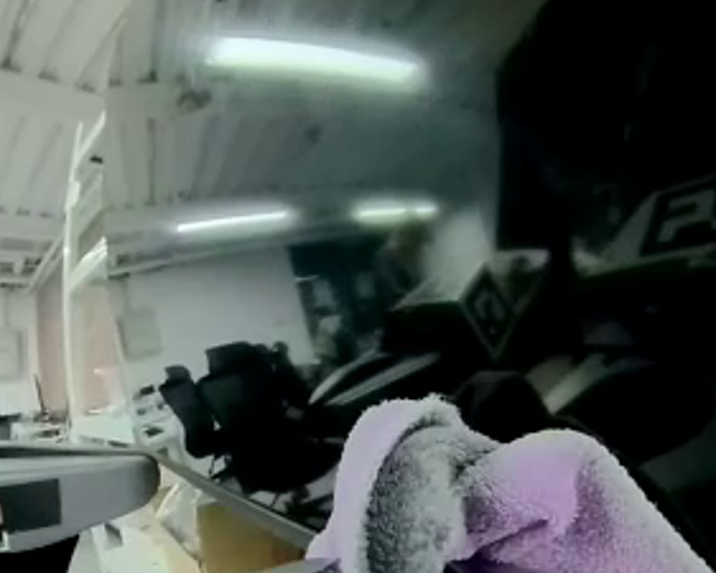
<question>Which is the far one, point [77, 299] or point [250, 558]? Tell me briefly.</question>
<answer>That would be point [77, 299].</answer>
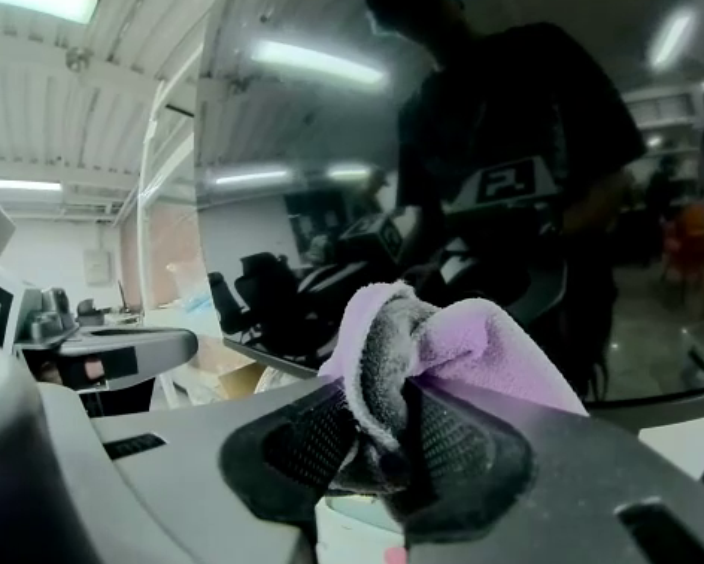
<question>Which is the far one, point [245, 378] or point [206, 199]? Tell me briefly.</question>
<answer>That would be point [245, 378].</answer>
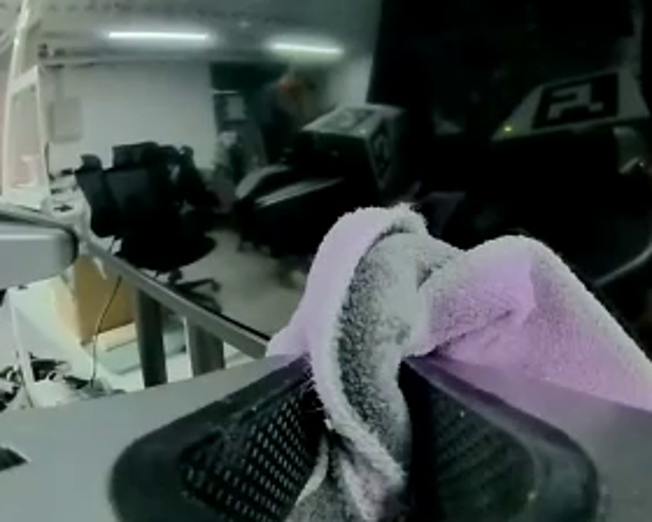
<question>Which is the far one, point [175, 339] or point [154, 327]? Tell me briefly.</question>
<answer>That would be point [175, 339].</answer>
